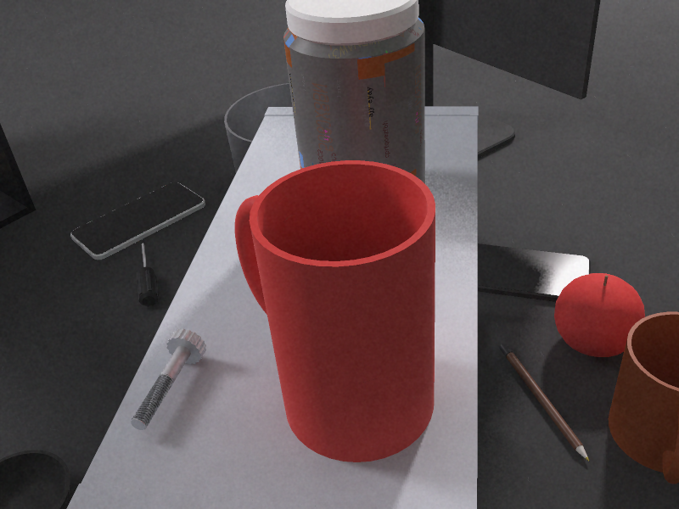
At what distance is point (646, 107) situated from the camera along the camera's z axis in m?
1.012

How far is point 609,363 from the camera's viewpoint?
64.0cm

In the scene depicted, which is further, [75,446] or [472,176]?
[75,446]

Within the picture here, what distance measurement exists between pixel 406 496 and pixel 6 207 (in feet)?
2.581

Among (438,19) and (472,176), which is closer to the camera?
(472,176)

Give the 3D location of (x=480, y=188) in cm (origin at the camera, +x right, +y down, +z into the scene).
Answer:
(17.6, -8.2, 88.0)

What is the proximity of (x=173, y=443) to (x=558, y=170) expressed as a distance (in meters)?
0.700

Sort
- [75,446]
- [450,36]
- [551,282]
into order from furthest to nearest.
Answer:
1. [450,36]
2. [551,282]
3. [75,446]

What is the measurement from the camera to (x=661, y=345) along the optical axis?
57.6cm

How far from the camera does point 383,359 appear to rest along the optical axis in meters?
0.276

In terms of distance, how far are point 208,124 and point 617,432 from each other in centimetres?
74.4

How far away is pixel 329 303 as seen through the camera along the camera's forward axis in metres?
0.255

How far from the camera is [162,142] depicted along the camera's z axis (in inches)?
40.97

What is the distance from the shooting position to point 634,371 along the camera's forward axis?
52.2 cm

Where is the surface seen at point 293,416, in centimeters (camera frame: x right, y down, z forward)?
(-2.1, 7.3, 31.7)

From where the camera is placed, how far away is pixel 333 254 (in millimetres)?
326

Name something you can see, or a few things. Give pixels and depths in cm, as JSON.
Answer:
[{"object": "phone", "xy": [527, 271], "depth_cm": 73.6}, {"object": "pen", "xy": [544, 400], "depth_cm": 60.3}, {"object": "jar", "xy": [357, 81], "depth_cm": 38.2}]

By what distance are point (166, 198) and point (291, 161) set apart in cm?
42.1
